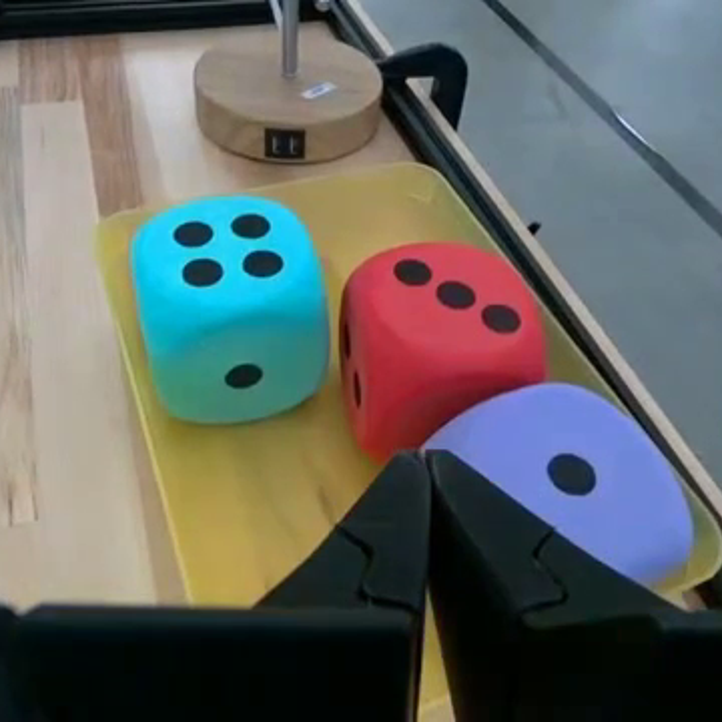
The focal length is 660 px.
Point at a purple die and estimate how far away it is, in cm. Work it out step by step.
Pixel: (546, 440)
Edges: (482, 403), (690, 536)
Size in pixels = √((690 − 482)² + (536 − 403)²) = 247 px
Actual size ≈ 8.3 cm
Depth = focal length × actual size ÷ size in pixels = 660 × 8.3 ÷ 247 = 22.2 cm
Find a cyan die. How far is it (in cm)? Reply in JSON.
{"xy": [229, 283], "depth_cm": 27.1}
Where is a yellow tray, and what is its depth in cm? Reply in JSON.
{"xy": [265, 480], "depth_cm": 30.7}
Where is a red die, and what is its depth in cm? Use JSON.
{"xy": [438, 327], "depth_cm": 26.7}
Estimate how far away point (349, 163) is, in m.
0.471
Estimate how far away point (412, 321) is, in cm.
26.8
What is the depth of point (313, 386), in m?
0.316
